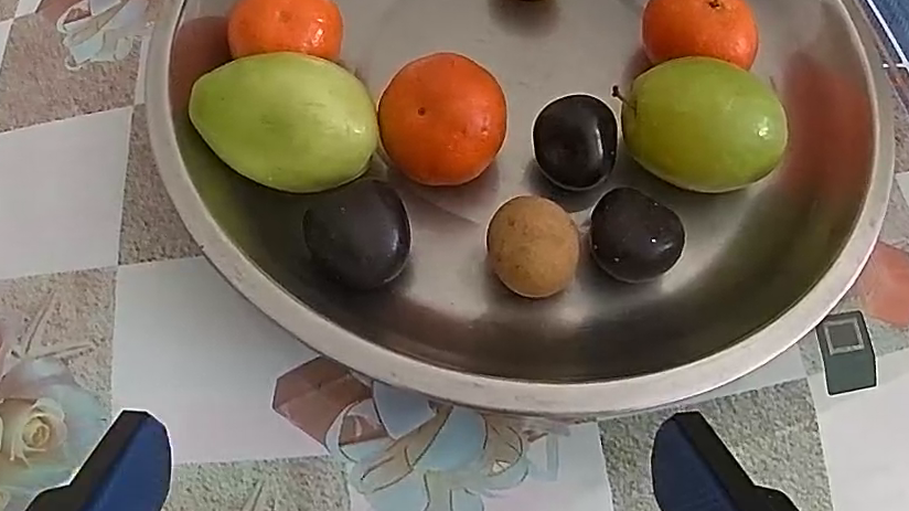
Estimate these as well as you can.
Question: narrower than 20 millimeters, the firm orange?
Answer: no

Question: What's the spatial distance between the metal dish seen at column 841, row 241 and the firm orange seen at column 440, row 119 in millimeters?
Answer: 114 millimeters

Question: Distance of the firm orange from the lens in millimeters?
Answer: 176 millimeters

